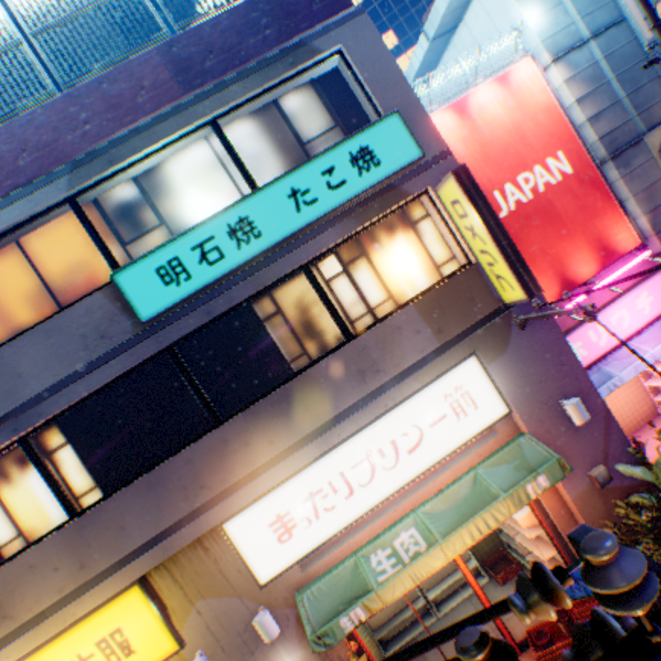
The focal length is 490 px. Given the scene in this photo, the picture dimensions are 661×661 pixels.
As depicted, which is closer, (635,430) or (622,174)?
(622,174)

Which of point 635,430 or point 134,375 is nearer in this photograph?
point 134,375

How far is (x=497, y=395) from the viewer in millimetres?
8966

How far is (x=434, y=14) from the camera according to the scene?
44.2 feet

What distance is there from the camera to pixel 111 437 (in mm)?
8792

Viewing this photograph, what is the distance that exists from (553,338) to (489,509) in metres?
3.40

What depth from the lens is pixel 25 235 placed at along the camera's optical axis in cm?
879

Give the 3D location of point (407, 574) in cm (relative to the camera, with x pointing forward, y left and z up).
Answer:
(776, -126, -399)

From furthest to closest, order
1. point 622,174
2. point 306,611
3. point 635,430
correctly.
point 635,430 → point 622,174 → point 306,611

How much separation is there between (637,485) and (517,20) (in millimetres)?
10303

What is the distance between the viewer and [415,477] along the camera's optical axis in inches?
343

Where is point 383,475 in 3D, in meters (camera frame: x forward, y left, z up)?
(8.66, -0.96, -2.63)

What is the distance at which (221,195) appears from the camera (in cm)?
923

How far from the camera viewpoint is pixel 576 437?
8.94 meters

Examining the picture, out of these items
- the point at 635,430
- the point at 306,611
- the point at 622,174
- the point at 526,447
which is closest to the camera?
the point at 306,611

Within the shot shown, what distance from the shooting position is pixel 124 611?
26.6 feet

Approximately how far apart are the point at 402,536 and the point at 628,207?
29.4 feet

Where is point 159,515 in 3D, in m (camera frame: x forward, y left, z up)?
(8.15, 2.84, -3.09)

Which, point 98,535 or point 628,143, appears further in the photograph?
point 628,143

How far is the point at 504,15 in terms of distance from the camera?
40.4 ft

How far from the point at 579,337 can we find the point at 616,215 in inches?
114

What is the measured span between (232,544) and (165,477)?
1.63 meters

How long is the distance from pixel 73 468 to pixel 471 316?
24.9ft
